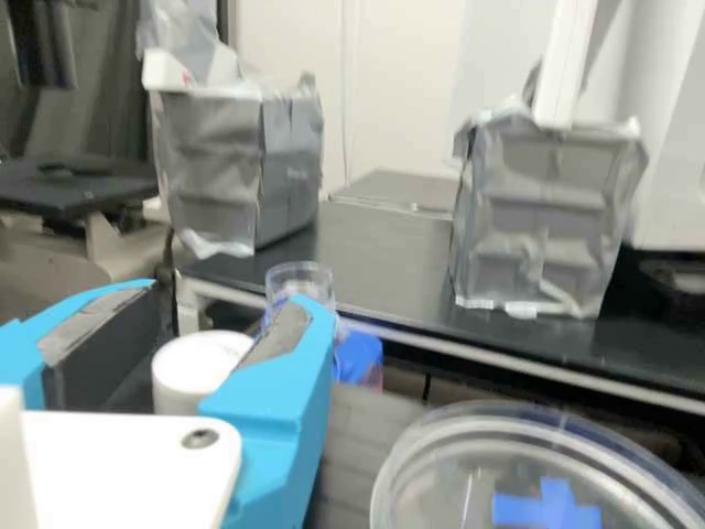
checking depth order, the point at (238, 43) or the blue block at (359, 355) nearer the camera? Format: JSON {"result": "blue block at (359, 355)"}
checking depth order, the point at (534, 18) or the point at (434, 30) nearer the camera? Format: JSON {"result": "point at (534, 18)"}
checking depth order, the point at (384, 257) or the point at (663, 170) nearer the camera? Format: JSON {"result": "point at (663, 170)"}
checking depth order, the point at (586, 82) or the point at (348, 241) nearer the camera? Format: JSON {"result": "point at (586, 82)"}
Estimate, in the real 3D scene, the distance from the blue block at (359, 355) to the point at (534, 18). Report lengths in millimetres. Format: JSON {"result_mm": 318}
